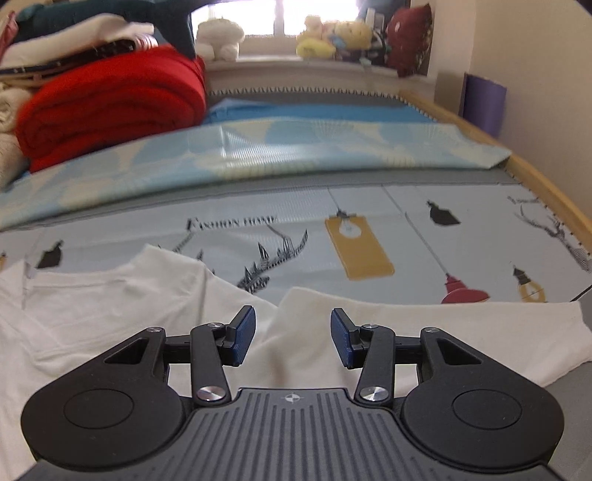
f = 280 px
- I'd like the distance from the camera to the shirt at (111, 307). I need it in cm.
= 25.3
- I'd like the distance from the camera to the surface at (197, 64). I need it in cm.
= 70.0
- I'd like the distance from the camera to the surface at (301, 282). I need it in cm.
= 29.1
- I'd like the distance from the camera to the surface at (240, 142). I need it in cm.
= 55.8
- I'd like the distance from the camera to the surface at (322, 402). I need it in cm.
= 5.5
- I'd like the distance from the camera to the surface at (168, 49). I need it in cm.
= 59.4
